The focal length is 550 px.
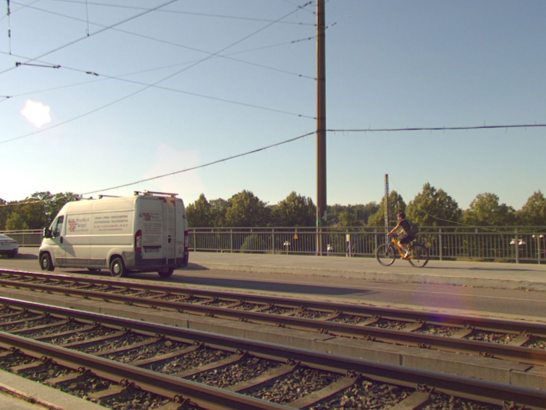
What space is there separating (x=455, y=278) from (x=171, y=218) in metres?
8.05

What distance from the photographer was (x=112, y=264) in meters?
15.9

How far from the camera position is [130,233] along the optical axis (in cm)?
1546

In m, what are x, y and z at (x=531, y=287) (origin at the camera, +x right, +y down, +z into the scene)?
(6.56, 2.04, 14.44)

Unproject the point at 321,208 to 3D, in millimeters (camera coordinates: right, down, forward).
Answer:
(2100, 140, 24232)

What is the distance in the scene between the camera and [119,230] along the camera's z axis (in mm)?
15776

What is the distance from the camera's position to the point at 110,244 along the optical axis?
52.5 feet

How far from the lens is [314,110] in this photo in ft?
80.0

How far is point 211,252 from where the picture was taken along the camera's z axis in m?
16.1

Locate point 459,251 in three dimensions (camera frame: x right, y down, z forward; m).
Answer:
(6.63, 1.61, 20.07)

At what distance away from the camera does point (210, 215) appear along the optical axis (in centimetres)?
1610

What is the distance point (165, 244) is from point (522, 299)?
340 inches

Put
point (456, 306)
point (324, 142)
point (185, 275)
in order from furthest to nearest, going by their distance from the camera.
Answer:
1. point (324, 142)
2. point (185, 275)
3. point (456, 306)

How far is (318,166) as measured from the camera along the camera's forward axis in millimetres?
24321

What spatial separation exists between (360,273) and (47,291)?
9761 millimetres

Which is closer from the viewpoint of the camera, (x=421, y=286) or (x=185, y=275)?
(x=421, y=286)

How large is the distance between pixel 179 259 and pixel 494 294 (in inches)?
313

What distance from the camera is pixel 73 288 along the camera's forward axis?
40.6 ft

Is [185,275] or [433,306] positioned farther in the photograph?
[185,275]

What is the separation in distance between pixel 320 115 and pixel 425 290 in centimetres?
1230

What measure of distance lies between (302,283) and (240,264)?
18.4ft

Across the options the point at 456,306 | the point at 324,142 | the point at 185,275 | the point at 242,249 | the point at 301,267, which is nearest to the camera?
the point at 456,306

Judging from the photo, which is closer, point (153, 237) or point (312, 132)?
point (153, 237)
